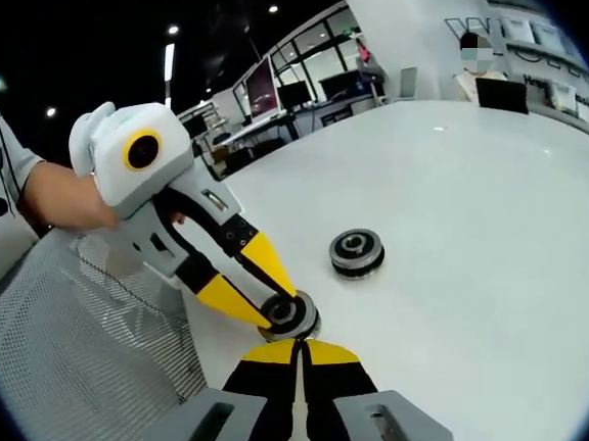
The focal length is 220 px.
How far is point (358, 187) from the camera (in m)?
0.279
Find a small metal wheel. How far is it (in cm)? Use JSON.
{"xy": [356, 249], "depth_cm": 15.7}
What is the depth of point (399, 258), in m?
0.160
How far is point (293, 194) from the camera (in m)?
0.332
